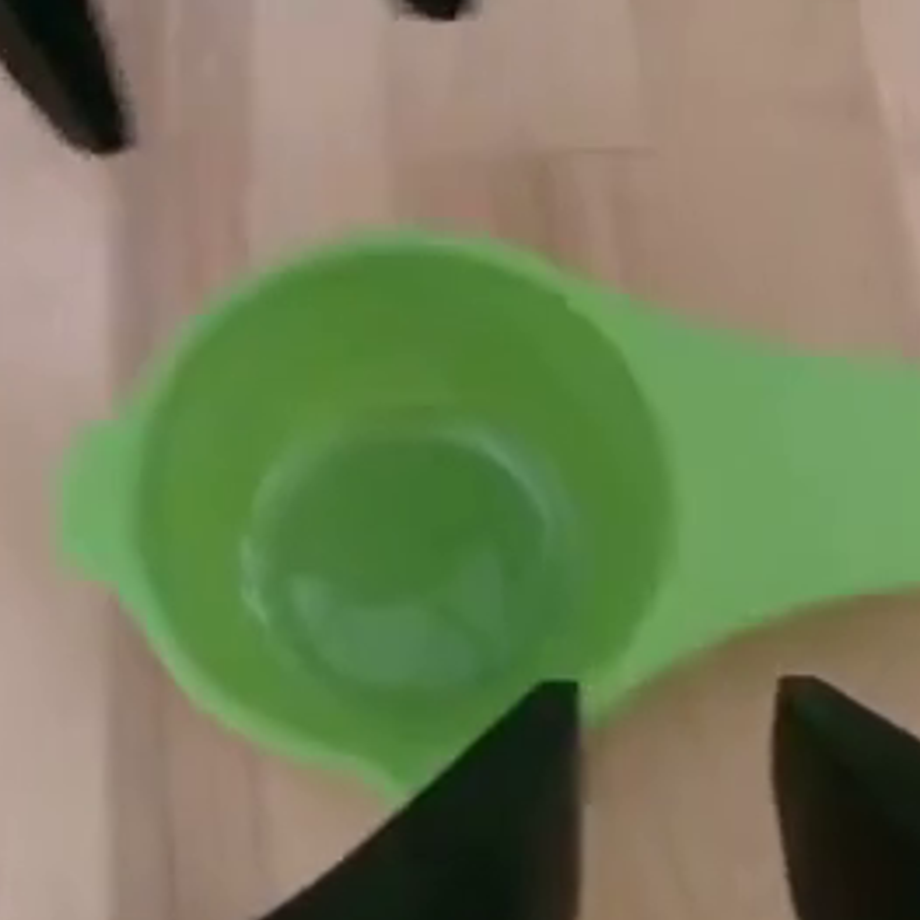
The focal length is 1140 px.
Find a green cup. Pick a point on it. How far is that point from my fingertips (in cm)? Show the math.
Where the fingertips would meet: at (681, 748), depth ≈ 11.0 cm
Green cup: at (453, 484), depth ≈ 18.1 cm
Ahead = object depth - fingertip depth = 18.1 - 11.0 = 7.1 cm
Right of the fingertips ≈ -3.0 cm
Down from the fingertips ≈ -3.0 cm
Total distance = sqrt(ahead^2 + right^2 + down^2) = sqrt(7.1^2 + (-3.0)^2 + (-3.0)^2) = 8.3 cm
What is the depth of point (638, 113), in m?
0.209
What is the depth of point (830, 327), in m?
0.202
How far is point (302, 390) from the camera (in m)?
0.164
